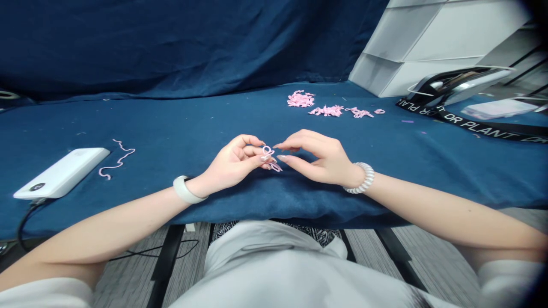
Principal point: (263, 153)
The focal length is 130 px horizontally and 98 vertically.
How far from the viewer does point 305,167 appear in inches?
6.87

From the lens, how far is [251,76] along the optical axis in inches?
20.65

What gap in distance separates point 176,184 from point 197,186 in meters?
0.03

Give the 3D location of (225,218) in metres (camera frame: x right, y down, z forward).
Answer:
(-0.060, 0.137, 0.214)

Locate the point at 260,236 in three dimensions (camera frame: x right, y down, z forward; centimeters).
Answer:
(-0.5, 24.4, 29.9)

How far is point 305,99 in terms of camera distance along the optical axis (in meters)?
0.48

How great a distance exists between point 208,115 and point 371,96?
1.943 feet

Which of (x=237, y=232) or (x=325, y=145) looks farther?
(x=237, y=232)

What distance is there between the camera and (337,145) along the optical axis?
0.17 m

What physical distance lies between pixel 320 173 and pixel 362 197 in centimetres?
12.4

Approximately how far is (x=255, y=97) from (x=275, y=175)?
453mm

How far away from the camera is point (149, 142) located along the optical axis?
0.37 m

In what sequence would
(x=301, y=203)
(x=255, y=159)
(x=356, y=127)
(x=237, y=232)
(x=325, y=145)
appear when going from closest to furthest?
(x=325, y=145) < (x=255, y=159) < (x=301, y=203) < (x=237, y=232) < (x=356, y=127)

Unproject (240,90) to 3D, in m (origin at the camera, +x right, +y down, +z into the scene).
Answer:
(-0.100, -0.378, 0.604)

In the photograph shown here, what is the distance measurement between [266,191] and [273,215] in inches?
1.96

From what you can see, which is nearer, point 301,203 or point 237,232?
point 301,203

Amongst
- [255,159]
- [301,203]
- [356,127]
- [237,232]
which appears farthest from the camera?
[356,127]

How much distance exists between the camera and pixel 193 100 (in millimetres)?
560

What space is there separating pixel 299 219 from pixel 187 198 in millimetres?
268

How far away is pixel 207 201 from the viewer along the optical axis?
0.23 m

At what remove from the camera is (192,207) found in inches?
8.91

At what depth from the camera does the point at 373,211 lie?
8.52 inches
